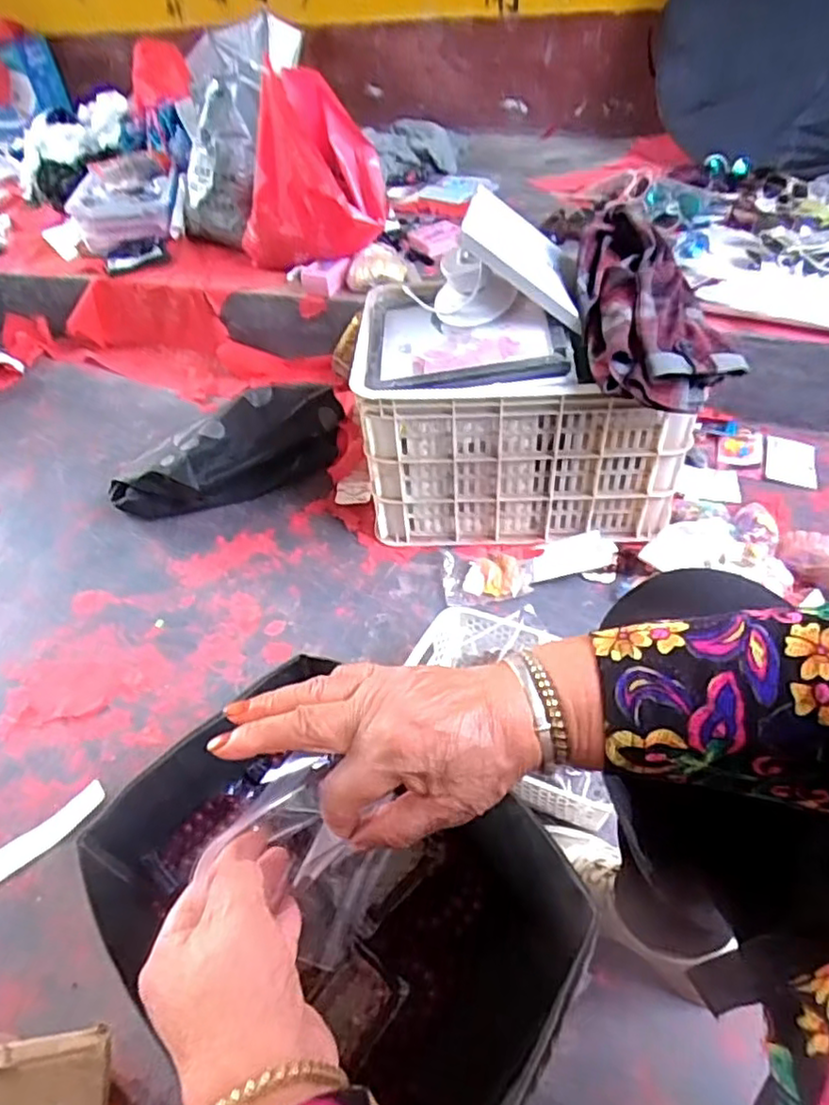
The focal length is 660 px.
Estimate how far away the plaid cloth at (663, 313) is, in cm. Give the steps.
Edge pixels: (581, 234), (698, 411)
Actual size ≈ 29.3 cm
Size in pixels = sqrt((698 - 581)^2 + (411 - 234)^2) = 212 px
Depth = focal length * actual size / size in pixels = 660 * 29.3 / 212 = 91.2 cm
